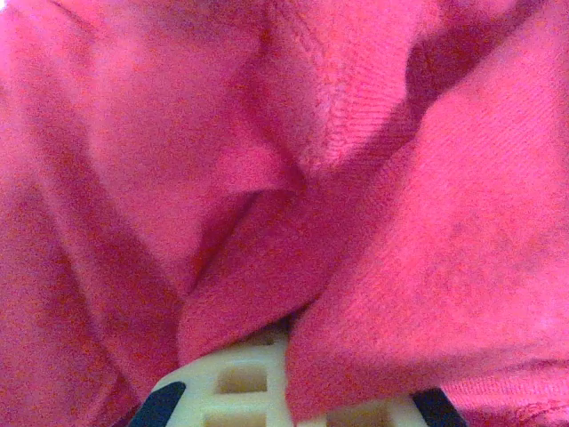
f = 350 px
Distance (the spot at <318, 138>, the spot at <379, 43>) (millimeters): 26
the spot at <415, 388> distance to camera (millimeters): 60
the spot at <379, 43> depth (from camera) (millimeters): 77
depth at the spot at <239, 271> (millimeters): 77
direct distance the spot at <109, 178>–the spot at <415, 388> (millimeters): 80
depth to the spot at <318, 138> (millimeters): 76
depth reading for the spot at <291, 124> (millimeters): 77
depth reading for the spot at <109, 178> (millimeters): 83
